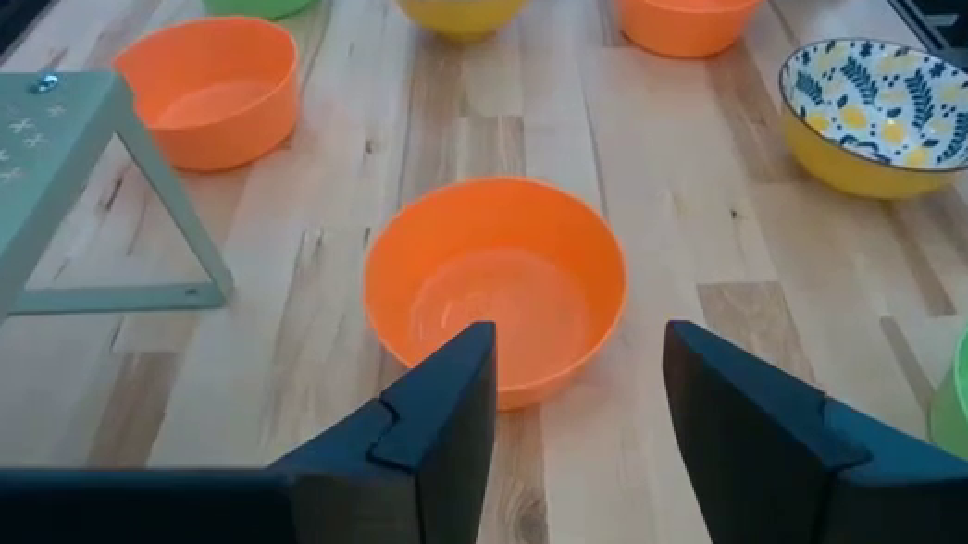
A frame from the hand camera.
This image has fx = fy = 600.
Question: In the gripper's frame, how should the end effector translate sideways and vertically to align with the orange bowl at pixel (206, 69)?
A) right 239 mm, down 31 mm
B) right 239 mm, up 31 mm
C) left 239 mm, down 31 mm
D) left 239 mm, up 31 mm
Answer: D)

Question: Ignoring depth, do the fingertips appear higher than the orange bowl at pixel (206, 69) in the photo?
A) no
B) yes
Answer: A)

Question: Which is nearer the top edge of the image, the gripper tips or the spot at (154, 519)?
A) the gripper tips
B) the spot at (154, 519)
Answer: A)

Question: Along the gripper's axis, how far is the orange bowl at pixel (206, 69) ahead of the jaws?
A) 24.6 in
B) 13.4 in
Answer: B)

